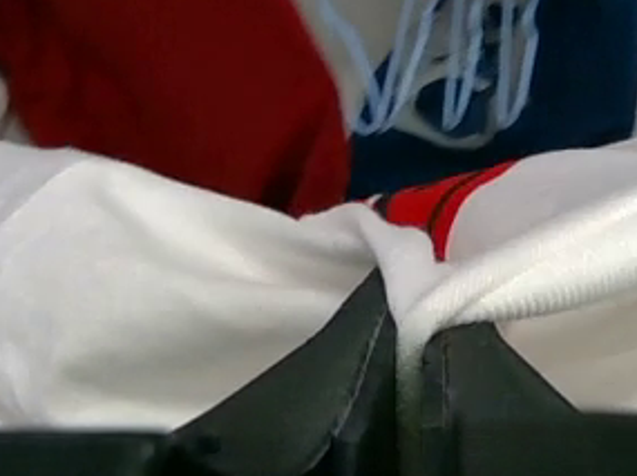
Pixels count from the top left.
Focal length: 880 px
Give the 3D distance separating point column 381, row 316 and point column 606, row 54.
541 millimeters
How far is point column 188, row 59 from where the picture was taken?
557 millimeters
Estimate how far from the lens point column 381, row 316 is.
115 millimeters
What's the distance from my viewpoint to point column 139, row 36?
587 millimeters
